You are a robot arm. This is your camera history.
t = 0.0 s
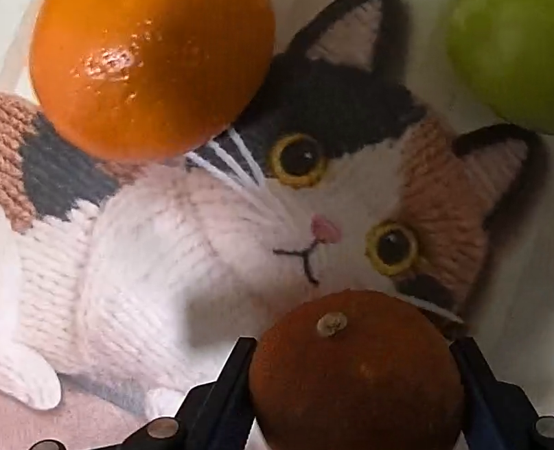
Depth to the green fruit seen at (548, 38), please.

7.1 centimeters.

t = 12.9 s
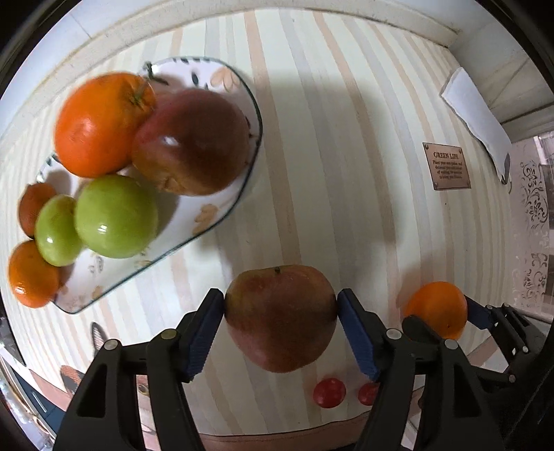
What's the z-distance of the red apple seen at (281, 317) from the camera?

8.8 centimeters.

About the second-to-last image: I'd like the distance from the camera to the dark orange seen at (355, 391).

8.1 centimeters.

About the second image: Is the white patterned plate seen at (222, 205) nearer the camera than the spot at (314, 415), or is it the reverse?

The white patterned plate seen at (222, 205).

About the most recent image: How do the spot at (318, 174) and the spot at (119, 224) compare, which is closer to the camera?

The spot at (119, 224).

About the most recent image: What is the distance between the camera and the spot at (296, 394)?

15.6 centimeters.

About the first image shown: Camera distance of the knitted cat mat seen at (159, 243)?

12.8 centimeters.

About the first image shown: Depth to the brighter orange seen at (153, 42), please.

7.7 centimeters.

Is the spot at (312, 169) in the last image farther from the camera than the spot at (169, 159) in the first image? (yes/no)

Yes.

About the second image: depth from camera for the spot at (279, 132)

15.2 centimeters.

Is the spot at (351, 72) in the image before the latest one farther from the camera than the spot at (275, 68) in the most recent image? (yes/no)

No.

